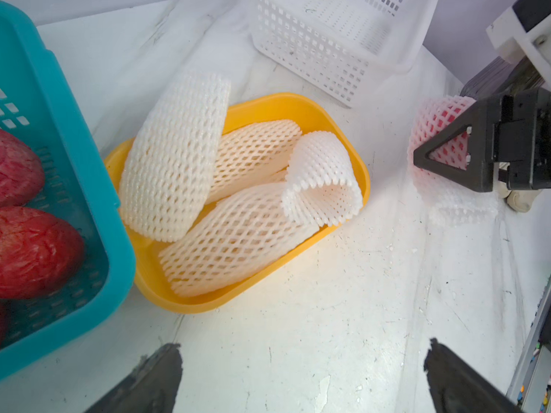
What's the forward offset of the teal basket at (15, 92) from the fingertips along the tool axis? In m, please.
Approximately 0.193 meters.
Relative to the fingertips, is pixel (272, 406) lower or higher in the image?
In the image, pixel (272, 406) appears lower than the fingertips.
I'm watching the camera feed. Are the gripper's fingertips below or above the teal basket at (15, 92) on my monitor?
In the image, the gripper's fingertips are below the teal basket at (15, 92).
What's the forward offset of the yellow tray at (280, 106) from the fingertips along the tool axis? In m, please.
Approximately 0.262 meters.
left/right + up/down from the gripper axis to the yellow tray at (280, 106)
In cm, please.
Shift 3.3 centimeters to the left and 6.5 centimeters up.
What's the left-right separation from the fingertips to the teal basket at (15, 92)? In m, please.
From here, 0.272 meters to the left.
